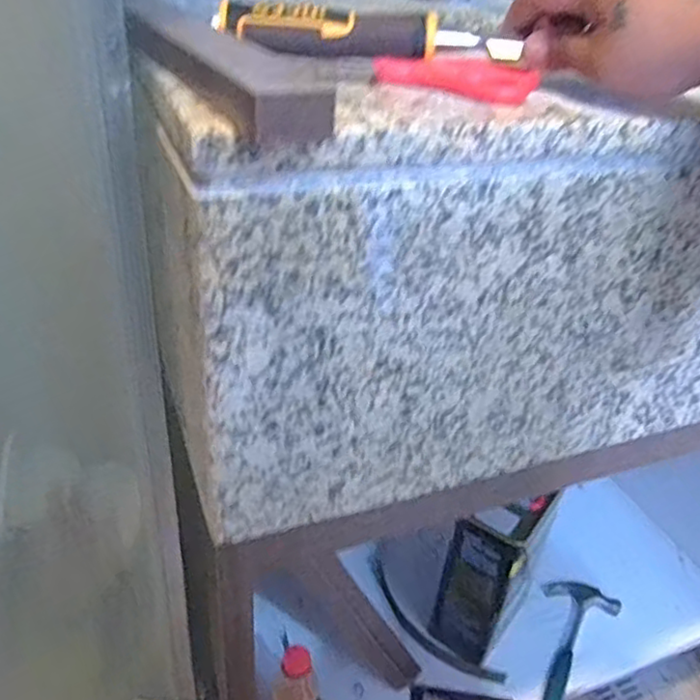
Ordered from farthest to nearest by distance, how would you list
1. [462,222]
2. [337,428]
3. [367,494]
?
[367,494], [337,428], [462,222]

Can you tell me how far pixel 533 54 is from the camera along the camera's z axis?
39.9 centimetres

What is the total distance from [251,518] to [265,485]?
2.8cm

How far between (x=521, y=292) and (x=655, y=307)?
0.12 m

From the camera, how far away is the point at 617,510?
1.14 metres

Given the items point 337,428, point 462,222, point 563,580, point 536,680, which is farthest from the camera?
point 563,580

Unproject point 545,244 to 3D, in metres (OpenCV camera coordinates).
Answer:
(0.114, -0.061, 0.382)

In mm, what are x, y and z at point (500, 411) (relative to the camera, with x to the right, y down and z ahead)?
(104, 43, 450)

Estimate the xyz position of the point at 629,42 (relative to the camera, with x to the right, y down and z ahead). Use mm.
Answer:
(148, -163, 348)

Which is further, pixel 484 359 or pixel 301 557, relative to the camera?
pixel 301 557

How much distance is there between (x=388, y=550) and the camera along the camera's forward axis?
99.1 centimetres

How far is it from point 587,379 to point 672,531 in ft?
2.55

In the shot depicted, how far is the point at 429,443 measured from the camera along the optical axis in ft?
1.44

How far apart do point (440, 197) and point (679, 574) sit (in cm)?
97.2

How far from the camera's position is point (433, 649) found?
2.949 feet

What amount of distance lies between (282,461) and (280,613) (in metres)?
0.60

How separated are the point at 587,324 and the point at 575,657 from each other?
67.6 centimetres

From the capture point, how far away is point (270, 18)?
1.278 ft

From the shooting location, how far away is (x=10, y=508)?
1025 millimetres

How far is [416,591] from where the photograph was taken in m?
0.97

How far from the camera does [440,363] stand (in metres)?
0.40

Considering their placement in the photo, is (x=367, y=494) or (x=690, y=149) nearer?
(x=690, y=149)

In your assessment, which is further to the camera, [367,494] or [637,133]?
[367,494]
